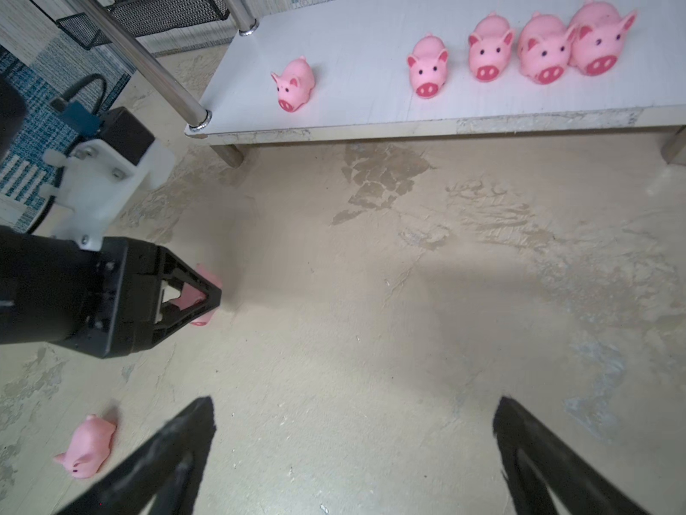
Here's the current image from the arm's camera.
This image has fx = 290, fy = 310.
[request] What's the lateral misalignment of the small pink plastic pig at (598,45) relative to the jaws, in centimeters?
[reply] Best guess: 16.9 centimeters to the right.
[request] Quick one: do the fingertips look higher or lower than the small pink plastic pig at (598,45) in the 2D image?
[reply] In the 2D image, the fingertips appear lower than the small pink plastic pig at (598,45).
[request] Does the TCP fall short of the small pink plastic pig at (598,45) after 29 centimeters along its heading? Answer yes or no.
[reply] no
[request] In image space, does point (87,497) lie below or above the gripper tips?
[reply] Point (87,497) appears below the gripper tips in the shot.
